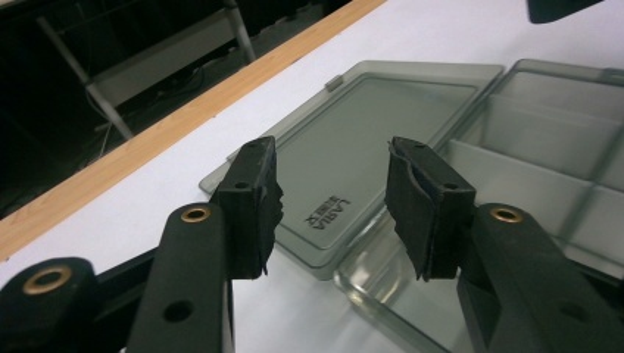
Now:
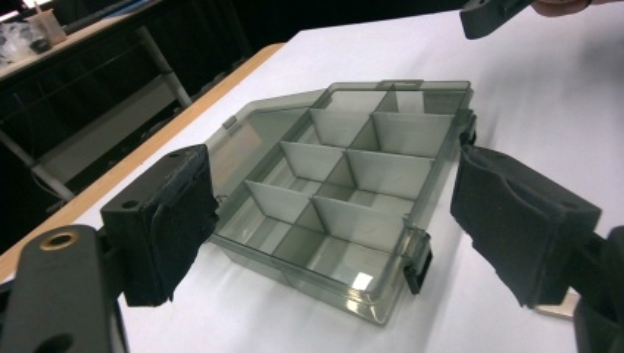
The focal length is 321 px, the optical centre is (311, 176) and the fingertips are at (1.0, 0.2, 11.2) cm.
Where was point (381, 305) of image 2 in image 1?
out of view
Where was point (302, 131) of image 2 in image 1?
[467, 125]
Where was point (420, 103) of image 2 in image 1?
out of view
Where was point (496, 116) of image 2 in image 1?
out of view
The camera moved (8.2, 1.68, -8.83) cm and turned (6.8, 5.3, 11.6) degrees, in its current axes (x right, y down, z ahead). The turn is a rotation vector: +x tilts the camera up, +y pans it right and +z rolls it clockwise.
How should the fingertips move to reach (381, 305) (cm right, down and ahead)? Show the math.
In image 1: out of view, so can't triangulate
Depth by eye ≈ 15.9 cm
Right of the camera = (x - centre x) · depth / focal length = (381 - 311) · 15.9 / 321 = 3.5 cm
Down from the camera = (y - centre y) · depth / focal length = (305 - 176) · 15.9 / 321 = 6.4 cm
From the fingertips = (right, down, depth) - fingertips = (3.5, 6.4, 15.9) - (1.0, 0.2, 11.2) = (2.5, 6.2, 4.7) cm
Between the fingers? no
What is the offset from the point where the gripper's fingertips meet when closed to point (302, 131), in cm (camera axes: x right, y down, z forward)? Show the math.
In image 1: (467, 125)
Lens distortion: small
Without the rotation = (467, 125) rotated by (-6.8, -5.3, -11.6) degrees = (421, 139)
Shift in x = 421 - 302 = 119 px
Pixels from centre = 421 - 311 = 110 px
Depth = (focal length · move right - pixels from centre · move ahead) / shift = (321 · 8.2 - 110 · (-8.83)) / 119 = (2632.2 - (-971.3)) / 119 = 3603.5 / 119 = 30.3 cm
Right of the camera = (x - centre x) · depth / focal length = (302 - 311) · 30.3 / 321 = -0.8 cm
Down from the camera = (y - centre y) · depth / focal length = (131 - 176) · 30.3 / 321 = -4.2 cm
From the fingertips = (right, down, depth) - fingertips = (-0.8, -4.2, 30.3) - (1.0, 0.2, 11.2) = (-1.8, -4.4, 19.1) cm
Between the fingers? no
